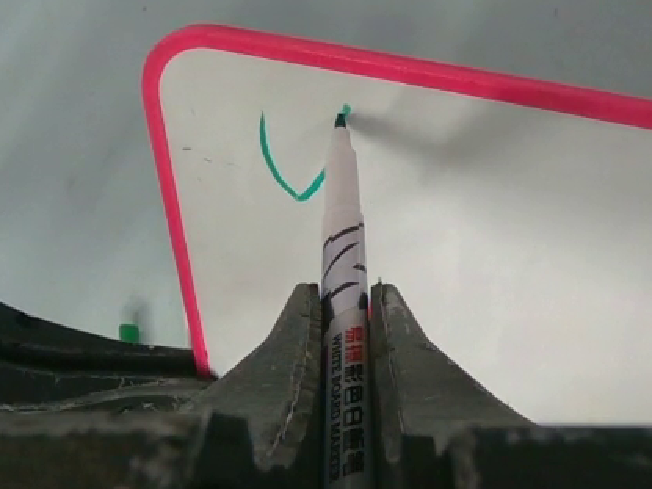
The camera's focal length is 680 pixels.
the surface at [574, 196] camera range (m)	0.18
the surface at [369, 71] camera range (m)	0.17
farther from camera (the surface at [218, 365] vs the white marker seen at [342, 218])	surface at [218, 365]
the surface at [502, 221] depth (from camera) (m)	0.19
